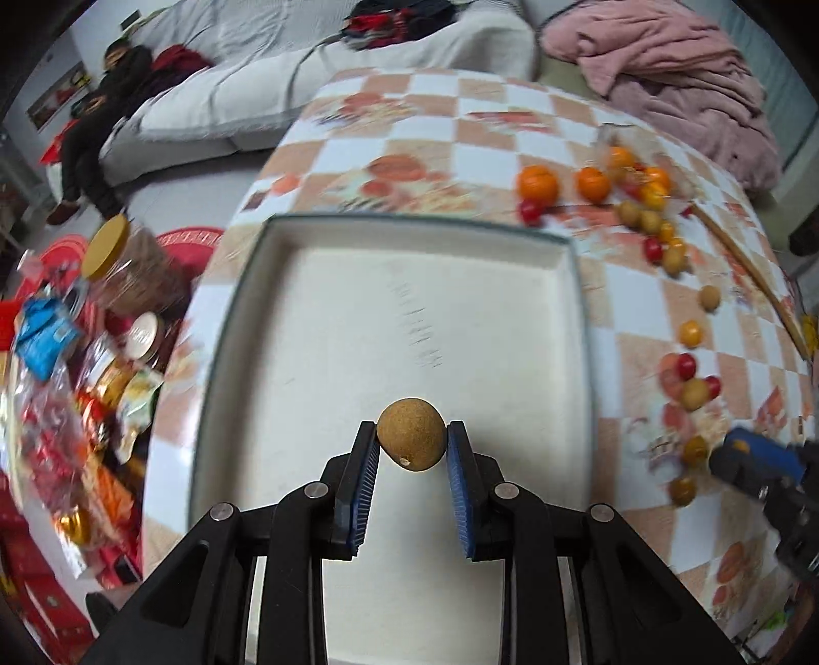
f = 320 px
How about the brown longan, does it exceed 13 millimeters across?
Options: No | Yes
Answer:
Yes
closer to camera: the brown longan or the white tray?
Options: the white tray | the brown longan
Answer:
the brown longan
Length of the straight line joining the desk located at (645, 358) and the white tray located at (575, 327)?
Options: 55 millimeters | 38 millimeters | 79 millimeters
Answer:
79 millimeters
